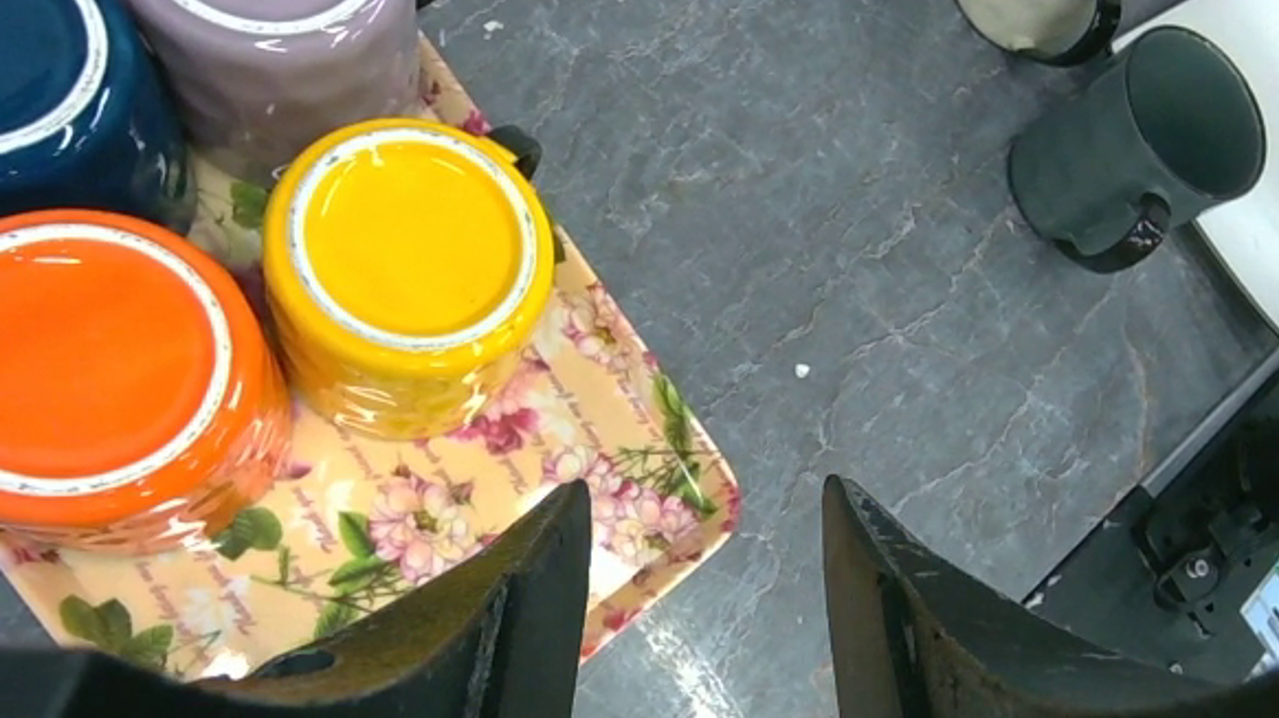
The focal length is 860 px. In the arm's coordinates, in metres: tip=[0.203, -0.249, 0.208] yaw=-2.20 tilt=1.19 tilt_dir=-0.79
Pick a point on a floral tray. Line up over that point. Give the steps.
Floral tray: at (640, 460)
Where the gripper would land: (524, 581)
Offset right in the picture ≈ 0.044 m
Offset up in the picture ≈ 0.049 m
Picture right, in the arm's axes = (cos(yaw), sin(yaw)) = (cos(-2.20), sin(-2.20)) = (-0.589, -0.808)
Picture up, in the arm's axes = (-sin(yaw), cos(yaw)) = (0.808, -0.589)
Move = offset right × picture right + offset up × picture up = 0.044 × (-0.589, -0.808) + 0.049 × (0.808, -0.589) = (0.014, -0.064) m
Goal = tip + move = (0.203, -0.249) + (0.014, -0.064) = (0.217, -0.313) m
Distance to move = √(0.014² + (-0.064)²) = 0.066 m
Lined up to begin with (within 0.02 m)? 0.066 ≥ 0.02, so no
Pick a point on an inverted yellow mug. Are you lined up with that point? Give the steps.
Inverted yellow mug: at (412, 260)
Where the gripper would land: (524, 581)
Offset right in the picture ≈ -0.051 m
Offset up in the picture ≈ 0.084 m
Picture right, in the arm's axes = (cos(yaw), sin(yaw)) = (cos(-2.20), sin(-2.20)) = (-0.589, -0.808)
Picture up, in the arm's axes = (-sin(yaw), cos(yaw)) = (0.808, -0.589)
Move = offset right × picture right + offset up × picture up = -0.051 × (-0.589, -0.808) + 0.084 × (0.808, -0.589) = (0.098, -0.008) m
Goal = tip + move = (0.203, -0.249) + (0.098, -0.008) = (0.301, -0.257) m
Distance to move = √(0.098² + (-0.008)²) = 0.098 m
Lined up (within 0.02 m)? 0.098 ≥ 0.02, so no
